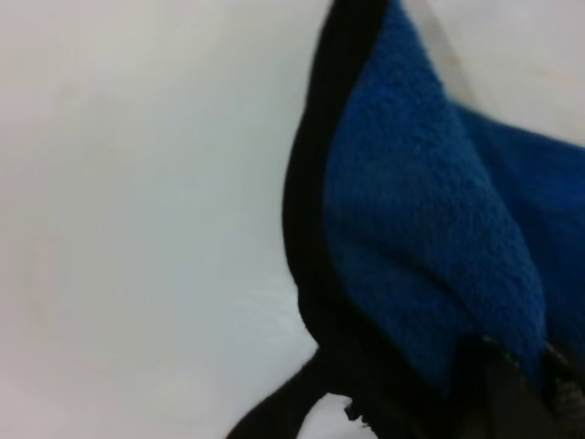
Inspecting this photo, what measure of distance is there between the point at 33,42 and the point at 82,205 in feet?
0.17

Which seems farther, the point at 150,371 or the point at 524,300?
the point at 150,371

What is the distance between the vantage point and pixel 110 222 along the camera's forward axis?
16.0 centimetres

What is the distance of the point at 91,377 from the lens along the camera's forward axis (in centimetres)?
15.5

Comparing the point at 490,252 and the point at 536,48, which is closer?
the point at 490,252

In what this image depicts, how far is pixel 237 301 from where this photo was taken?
155mm

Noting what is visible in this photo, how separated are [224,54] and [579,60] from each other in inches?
3.96

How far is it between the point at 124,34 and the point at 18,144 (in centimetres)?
4.4

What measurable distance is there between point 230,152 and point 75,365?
0.241 ft

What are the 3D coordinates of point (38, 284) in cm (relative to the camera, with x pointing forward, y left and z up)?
(15.9, 7.0, -1.7)

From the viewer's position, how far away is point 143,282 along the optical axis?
157mm

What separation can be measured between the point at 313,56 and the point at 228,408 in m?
0.10

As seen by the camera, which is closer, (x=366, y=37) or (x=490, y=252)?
(x=490, y=252)

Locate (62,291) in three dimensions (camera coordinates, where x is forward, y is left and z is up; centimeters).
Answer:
(15.8, 6.4, -1.9)

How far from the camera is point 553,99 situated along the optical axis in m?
0.16

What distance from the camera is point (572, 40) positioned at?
0.519 ft

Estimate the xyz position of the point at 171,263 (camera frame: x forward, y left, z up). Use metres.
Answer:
(0.157, 0.033, -0.011)

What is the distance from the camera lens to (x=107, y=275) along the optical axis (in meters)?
0.16

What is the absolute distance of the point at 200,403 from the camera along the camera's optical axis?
15.2 cm

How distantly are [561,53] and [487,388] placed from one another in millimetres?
105

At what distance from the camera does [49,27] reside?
0.17 m
